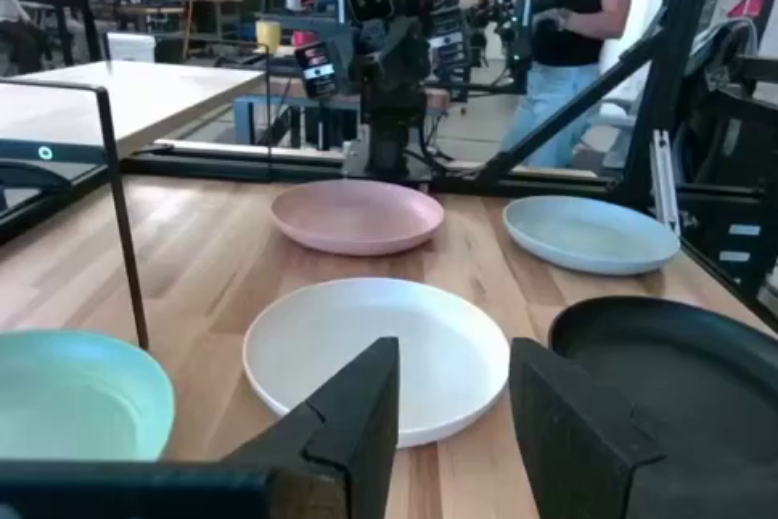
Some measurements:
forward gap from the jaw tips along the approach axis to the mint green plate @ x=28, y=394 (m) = 0.177
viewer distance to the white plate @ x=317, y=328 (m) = 0.414
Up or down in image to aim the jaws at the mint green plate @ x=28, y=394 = down
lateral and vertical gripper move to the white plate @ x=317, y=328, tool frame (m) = 0.089 to the left, then 0.129 down
